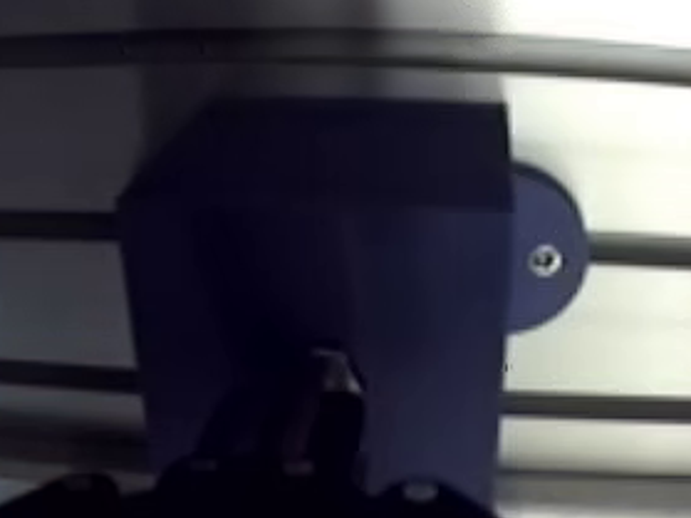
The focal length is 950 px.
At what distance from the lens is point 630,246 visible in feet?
0.80

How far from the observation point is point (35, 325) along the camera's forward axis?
27.4 centimetres

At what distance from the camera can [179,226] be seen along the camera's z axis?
175 mm

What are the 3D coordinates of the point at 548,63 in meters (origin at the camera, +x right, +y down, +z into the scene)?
(0.049, -0.049, 0.227)

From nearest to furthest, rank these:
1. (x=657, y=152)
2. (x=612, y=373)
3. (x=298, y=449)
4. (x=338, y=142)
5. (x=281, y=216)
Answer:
(x=298, y=449), (x=281, y=216), (x=338, y=142), (x=657, y=152), (x=612, y=373)

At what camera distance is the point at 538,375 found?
0.26m

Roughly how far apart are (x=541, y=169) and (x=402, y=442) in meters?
0.08

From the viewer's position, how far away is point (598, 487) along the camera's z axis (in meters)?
0.27

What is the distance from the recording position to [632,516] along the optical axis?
0.869 ft

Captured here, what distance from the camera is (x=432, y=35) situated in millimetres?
227

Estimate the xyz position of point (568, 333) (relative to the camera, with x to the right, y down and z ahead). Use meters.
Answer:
(0.060, 0.020, 0.253)

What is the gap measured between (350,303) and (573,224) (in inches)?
3.11

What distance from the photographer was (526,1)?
0.708 feet

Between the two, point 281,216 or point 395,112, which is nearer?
point 281,216

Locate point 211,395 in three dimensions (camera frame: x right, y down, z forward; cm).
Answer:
(-2.7, 2.7, 18.9)

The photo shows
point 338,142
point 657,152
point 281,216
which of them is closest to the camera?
point 281,216

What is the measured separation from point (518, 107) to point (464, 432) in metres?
0.09

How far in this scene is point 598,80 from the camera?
222 mm

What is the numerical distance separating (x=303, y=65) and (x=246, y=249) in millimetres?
73

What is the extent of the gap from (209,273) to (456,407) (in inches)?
2.15

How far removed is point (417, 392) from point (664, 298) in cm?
9.5

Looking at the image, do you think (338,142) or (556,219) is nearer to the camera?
(338,142)

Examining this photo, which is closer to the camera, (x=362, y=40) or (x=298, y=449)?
(x=298, y=449)
